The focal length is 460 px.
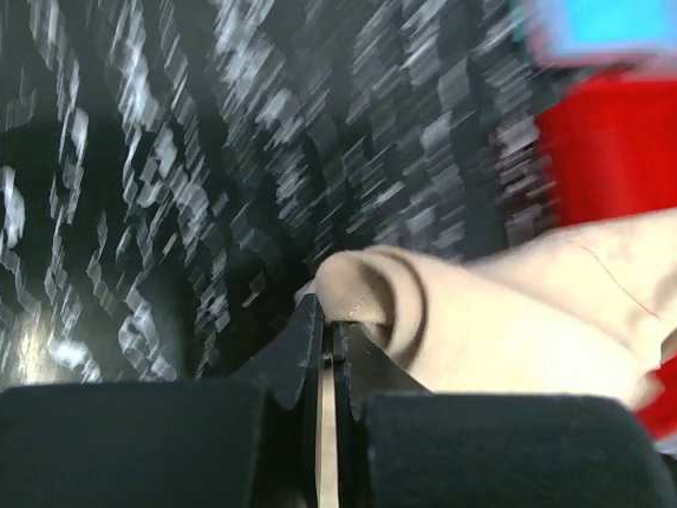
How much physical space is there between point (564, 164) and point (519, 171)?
0.176ft

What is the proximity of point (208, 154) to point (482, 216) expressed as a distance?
33.3 cm

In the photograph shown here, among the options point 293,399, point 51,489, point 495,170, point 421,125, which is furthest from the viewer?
point 495,170

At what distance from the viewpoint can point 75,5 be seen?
1.345ft

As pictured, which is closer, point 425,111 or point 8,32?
point 8,32

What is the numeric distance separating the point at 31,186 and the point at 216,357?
218mm

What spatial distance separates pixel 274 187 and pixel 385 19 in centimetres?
25.2

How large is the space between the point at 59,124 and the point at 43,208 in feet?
0.248

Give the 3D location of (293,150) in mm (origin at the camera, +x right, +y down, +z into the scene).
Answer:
(-47, -108, 480)

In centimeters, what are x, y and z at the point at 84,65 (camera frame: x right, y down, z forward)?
(-22.9, -17.0, 40.9)

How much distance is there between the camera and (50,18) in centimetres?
40.1

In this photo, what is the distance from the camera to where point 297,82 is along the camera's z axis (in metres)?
0.488

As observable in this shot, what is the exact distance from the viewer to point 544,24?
0.590 metres

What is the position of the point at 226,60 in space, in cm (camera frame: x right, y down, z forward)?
(-11.3, -19.5, 46.0)

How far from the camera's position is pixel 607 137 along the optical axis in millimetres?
667

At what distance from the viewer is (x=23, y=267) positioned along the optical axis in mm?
378

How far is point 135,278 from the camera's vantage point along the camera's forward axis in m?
0.411

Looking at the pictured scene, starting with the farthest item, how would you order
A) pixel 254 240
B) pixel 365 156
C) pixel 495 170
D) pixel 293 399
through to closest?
1. pixel 495 170
2. pixel 365 156
3. pixel 254 240
4. pixel 293 399

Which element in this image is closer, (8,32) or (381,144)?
(8,32)

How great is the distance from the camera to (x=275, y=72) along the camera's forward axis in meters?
0.480

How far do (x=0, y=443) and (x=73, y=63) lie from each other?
47.0 cm

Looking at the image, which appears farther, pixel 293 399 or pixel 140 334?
pixel 140 334

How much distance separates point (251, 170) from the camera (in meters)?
0.461
